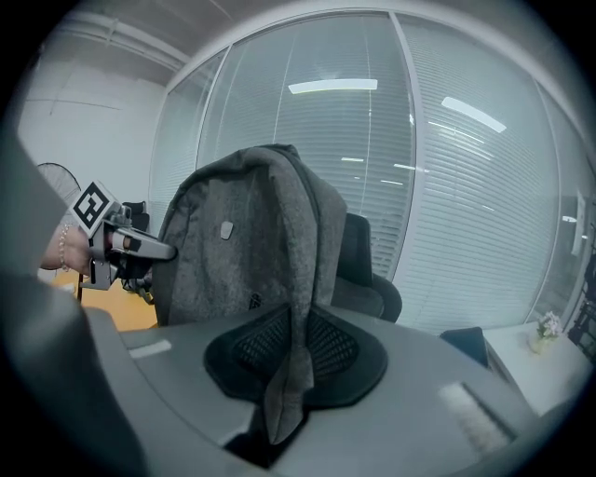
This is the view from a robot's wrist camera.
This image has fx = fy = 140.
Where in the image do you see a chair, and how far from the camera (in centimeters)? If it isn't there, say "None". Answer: <368, 269>, 31.5 centimetres
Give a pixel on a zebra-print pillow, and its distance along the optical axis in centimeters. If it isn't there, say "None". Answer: None
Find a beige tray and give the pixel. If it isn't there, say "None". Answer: None
